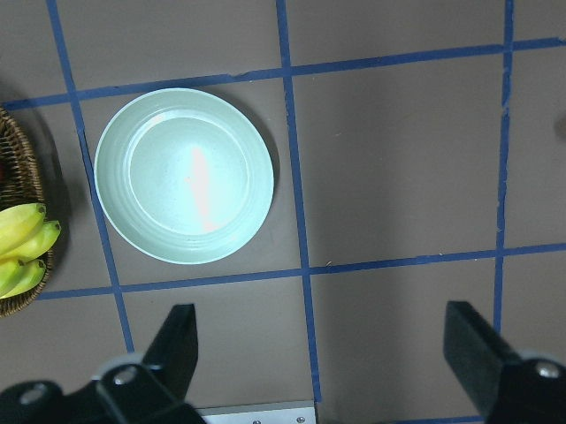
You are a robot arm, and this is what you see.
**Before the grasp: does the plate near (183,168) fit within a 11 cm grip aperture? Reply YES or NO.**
NO.

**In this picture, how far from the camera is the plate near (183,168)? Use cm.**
47.1 cm.

